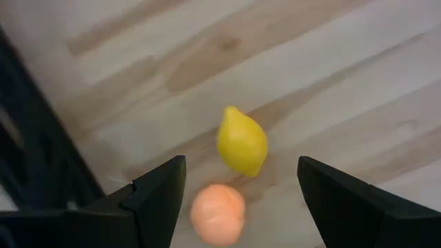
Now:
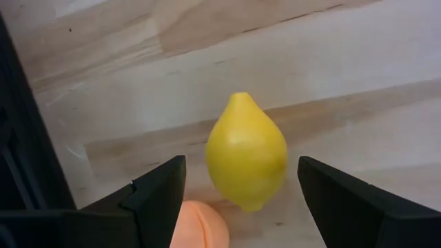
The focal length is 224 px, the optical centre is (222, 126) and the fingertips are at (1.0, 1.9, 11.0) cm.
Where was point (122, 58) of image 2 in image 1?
[141, 103]
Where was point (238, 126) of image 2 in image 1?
[233, 127]
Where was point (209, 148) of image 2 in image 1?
[219, 146]
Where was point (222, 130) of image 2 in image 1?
[226, 131]
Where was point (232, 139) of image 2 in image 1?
[231, 137]
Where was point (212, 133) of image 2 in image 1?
[220, 134]
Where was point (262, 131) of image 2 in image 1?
[248, 128]
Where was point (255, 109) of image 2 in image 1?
[241, 114]
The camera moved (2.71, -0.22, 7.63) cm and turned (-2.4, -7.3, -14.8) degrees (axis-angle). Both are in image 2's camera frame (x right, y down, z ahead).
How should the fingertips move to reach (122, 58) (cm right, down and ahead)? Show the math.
Match in image 1: (141, 103)
Lens distortion: small
Without the rotation = (141, 103) rotated by (2.4, 7.3, 14.8) degrees = (181, 79)
Disparity in x = 181 - 122 = 59 px
Pixels from centre = 181 - 222 = -41 px
Depth = (focal length × move right - pixels from centre × move ahead) / disparity = (224 × 2.71 - (-41) × 7.63) / 59 = (607.04 - (-312.83)) / 59 = 919.87 / 59 = 15.6 cm
Right of the camera = (x - centre x) × depth / focal length = (122 - 222) × 15.6 / 224 = -7.0 cm
Down from the camera = (y - centre y) × depth / focal length = (58 - 126) × 15.6 / 224 = -4.7 cm
From the fingertips = (right, down, depth) - fingertips = (-7.0, -4.7, 15.6) - (1.0, 1.9, 11.0) = (-8.0, -6.6, 4.6) cm
Between the fingers? no
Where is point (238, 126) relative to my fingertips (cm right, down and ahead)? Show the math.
Match in image 1: (233, 127)
Lens distortion: small
Without the rotation = (233, 127) rotated by (2.4, 7.3, 14.8) degrees = (262, 124)
Disparity in x = 262 - 238 = 24 px
Pixels from centre = 262 - 222 = 40 px
Depth = (focal length × move right - pixels from centre × move ahead) / disparity = (224 × 2.71 - 40 × 7.63) / 24 = (607.04 - 305.2) / 24 = 301.84 / 24 = 12.6 cm
Right of the camera = (x - centre x) × depth / focal length = (238 - 222) × 12.6 / 224 = 0.9 cm
Down from the camera = (y - centre y) × depth / focal length = (126 - 126) × 12.6 / 224 = 0.0 cm
From the fingertips = (right, down, depth) - fingertips = (0.9, 0.0, 12.6) - (1.0, 1.9, 11.0) = (-0.1, -1.9, 1.6) cm
Between the fingers? no
